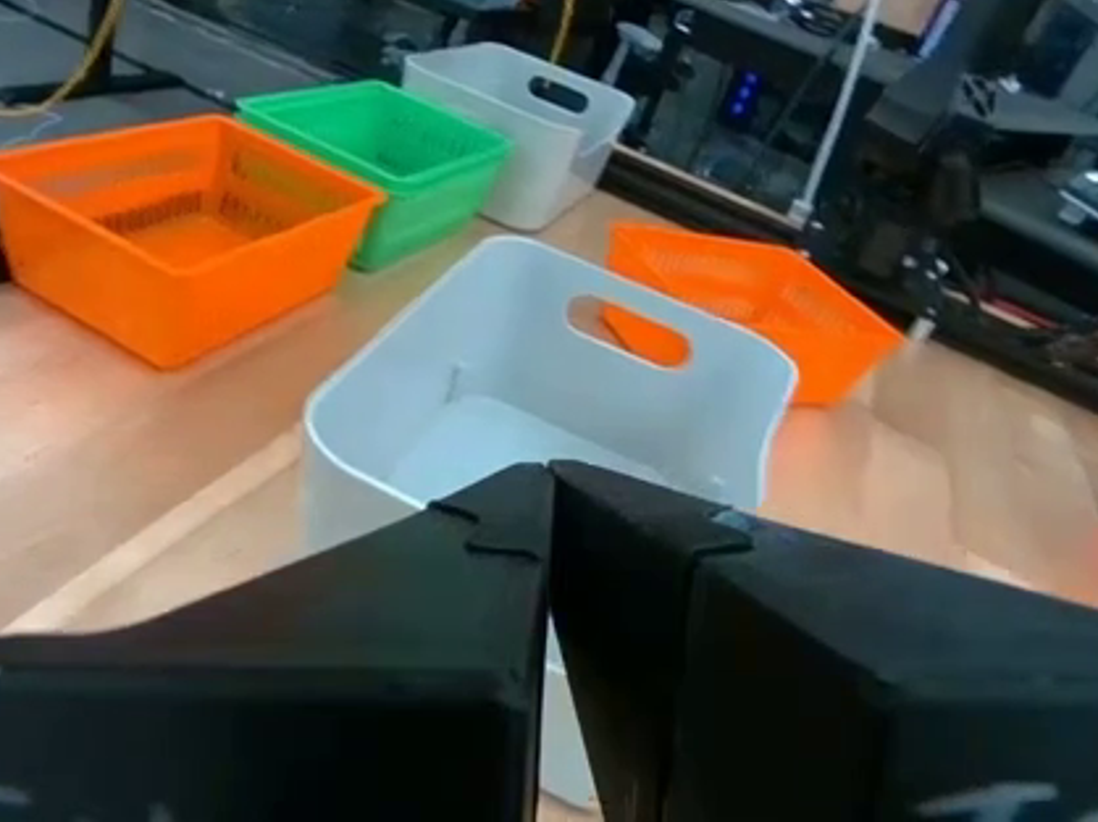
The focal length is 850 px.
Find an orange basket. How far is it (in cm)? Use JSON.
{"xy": [179, 227], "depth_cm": 47.2}
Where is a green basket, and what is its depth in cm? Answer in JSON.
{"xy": [361, 124], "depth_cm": 57.9}
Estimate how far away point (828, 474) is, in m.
0.46
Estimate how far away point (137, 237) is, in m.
0.45
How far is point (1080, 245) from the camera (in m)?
0.88
